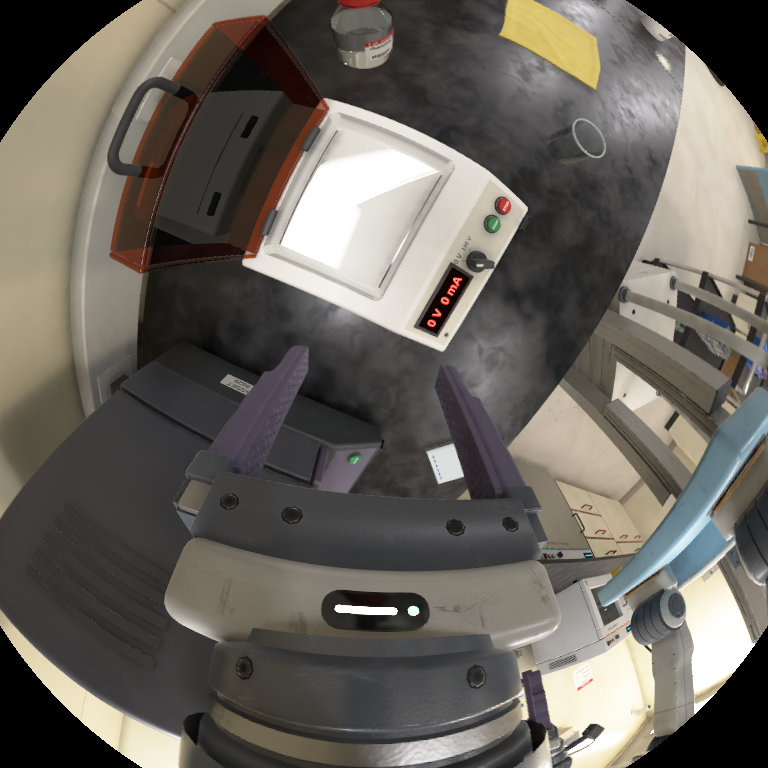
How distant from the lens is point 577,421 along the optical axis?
1.536 metres

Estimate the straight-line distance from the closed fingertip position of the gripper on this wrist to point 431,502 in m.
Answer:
0.114

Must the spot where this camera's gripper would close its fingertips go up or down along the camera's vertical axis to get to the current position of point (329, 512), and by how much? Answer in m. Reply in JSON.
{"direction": "down", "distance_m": 0.039}

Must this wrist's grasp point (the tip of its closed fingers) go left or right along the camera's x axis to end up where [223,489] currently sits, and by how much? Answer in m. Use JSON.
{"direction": "left", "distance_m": 0.031}

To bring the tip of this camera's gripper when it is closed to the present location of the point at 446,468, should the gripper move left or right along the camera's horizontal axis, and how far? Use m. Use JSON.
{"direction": "right", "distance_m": 0.123}

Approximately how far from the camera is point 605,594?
0.327 metres

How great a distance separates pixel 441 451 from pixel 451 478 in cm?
8.0

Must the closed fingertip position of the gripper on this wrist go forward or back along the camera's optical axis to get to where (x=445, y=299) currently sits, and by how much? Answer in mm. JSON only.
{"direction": "forward", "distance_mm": 126}

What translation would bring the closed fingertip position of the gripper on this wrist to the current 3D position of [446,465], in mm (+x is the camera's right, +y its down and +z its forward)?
(122, 161, 313)

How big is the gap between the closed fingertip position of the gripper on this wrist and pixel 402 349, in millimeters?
218

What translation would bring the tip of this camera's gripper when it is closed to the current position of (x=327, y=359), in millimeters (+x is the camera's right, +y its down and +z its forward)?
(-75, -25, 218)

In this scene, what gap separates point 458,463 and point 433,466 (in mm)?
47

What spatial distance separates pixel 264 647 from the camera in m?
0.024

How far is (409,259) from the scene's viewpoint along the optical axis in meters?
0.267

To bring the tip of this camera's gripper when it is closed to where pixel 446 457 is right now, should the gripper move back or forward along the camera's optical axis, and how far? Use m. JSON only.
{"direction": "forward", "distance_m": 0.303}

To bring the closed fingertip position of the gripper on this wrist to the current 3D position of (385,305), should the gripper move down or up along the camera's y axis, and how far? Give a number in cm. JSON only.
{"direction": "up", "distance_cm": 7.6}

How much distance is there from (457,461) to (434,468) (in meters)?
0.044

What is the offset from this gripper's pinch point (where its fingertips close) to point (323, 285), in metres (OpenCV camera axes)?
(-0.059, -0.097, 0.111)

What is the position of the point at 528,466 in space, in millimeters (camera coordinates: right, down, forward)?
(991, 566, 1639)

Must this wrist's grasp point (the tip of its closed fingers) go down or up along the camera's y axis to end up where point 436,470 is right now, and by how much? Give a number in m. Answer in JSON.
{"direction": "down", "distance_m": 0.172}
